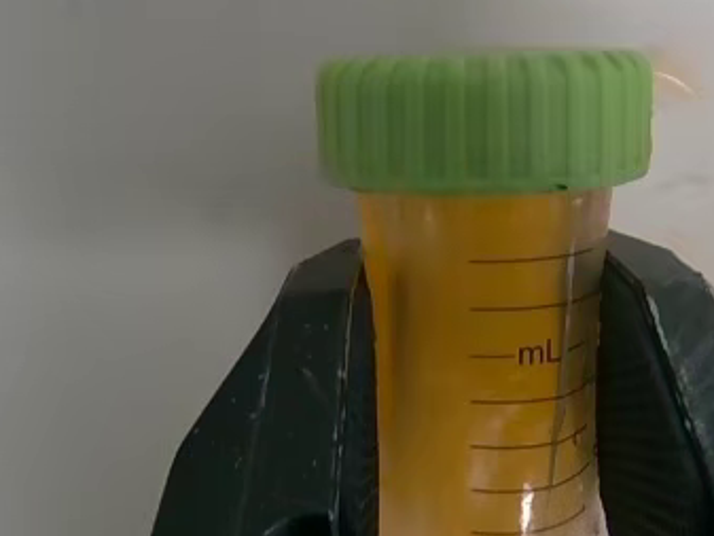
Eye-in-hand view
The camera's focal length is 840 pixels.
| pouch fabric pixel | not in view |
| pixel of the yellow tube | <486, 422> |
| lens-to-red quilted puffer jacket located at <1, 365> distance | not in this picture |
